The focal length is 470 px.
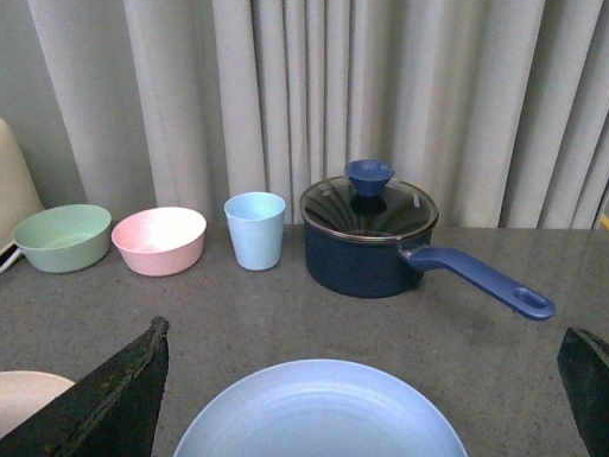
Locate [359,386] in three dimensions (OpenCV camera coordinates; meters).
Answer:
(0.049, 0.140, 0.416)

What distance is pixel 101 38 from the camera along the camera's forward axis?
0.62 metres

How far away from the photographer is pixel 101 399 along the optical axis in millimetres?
76

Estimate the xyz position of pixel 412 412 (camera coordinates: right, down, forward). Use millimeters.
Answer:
(91, 155, 390)

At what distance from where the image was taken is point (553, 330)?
50.7 cm

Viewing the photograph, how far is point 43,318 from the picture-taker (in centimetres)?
53.4

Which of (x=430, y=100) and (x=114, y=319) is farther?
(x=430, y=100)

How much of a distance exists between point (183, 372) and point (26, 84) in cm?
47.1

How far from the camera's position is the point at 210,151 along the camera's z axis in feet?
2.27

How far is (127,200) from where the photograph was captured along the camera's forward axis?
0.74m

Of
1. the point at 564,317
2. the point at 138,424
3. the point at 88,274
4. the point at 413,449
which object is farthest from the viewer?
the point at 88,274

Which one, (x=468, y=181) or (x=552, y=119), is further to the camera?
(x=468, y=181)

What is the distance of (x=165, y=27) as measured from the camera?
0.58m

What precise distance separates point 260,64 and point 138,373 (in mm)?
563

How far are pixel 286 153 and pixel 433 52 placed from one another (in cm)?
22.9

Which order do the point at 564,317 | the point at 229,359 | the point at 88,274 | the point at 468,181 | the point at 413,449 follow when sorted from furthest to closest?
the point at 468,181 → the point at 88,274 → the point at 564,317 → the point at 229,359 → the point at 413,449

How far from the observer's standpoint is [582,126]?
24.12 inches

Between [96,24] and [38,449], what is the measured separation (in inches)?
25.78

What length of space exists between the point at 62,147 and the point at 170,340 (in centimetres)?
38.7

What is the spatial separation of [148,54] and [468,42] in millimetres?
402

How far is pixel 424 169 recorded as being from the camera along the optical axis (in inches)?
26.22

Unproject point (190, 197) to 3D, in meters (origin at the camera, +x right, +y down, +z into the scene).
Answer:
(-0.167, -0.045, 0.702)
